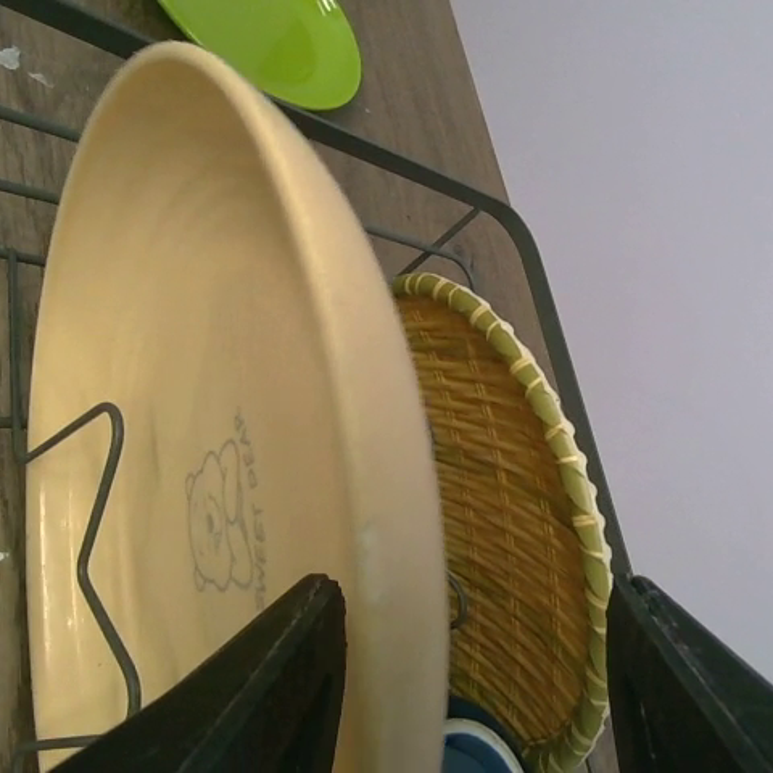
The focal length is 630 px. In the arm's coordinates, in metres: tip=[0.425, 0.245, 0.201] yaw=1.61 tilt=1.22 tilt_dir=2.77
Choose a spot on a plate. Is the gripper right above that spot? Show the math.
Plate: pixel (218, 305)
Where the gripper would land: (91, 701)
Error right in the picture ≈ -0.030 m (measured parallel to the ground, though from here the point appears right of the landing spot)
Error up in the picture ≈ 0.076 m
Picture right, in the arm's axes = (cos(yaw), sin(yaw)) = (cos(1.61), sin(1.61)) = (-0.039, 0.999)
Picture up, in the arm's axes = (-sin(yaw), cos(yaw)) = (-0.999, -0.039)
Move = error right * picture right + error up * picture up = -0.030 * (-0.039, 0.999) + 0.076 * (-0.999, -0.039) = (-0.075, -0.033) m
Goal = tip + move = (0.425, 0.245) + (-0.075, -0.033) = (0.350, 0.212) m
Length of the move = sqrt((-0.075)^2 + (-0.033)^2) = 0.082 m
Lined up (within 0.02 m)? 0.082 >= 0.02, so no
